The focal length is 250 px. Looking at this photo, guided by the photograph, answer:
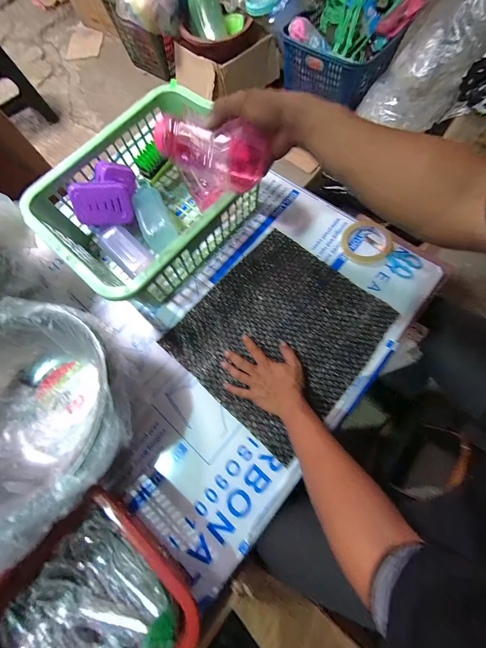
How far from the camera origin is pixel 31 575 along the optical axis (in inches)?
14.06

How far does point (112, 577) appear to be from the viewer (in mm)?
365

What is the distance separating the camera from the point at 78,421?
41.9cm

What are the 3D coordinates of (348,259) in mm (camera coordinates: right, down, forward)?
(225, -135, 532)

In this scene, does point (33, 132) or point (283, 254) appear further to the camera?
point (33, 132)

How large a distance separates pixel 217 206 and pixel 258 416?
1.210 ft

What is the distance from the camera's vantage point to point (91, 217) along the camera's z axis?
493mm

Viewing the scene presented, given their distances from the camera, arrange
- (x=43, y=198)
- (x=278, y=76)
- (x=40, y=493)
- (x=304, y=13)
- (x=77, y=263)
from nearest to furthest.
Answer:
1. (x=40, y=493)
2. (x=77, y=263)
3. (x=43, y=198)
4. (x=304, y=13)
5. (x=278, y=76)

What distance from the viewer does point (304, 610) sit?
0.409 meters

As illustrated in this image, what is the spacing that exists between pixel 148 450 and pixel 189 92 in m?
0.693

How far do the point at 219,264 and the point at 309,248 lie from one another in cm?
20.1

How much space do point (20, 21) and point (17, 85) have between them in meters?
0.762

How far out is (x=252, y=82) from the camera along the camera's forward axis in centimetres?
117.8

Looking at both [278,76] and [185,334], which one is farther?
[278,76]

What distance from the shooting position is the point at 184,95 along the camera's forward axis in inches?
19.90

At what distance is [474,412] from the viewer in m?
0.487

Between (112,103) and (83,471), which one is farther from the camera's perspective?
(112,103)

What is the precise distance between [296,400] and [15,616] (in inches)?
19.15

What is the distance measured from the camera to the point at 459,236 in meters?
0.273

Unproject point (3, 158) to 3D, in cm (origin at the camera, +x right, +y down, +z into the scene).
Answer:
(-82.1, -56.5, 85.8)

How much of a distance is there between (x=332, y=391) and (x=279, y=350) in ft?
0.390

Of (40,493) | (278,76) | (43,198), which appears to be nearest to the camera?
(40,493)

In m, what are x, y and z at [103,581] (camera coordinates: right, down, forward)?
(-0.202, 0.375, 0.365)
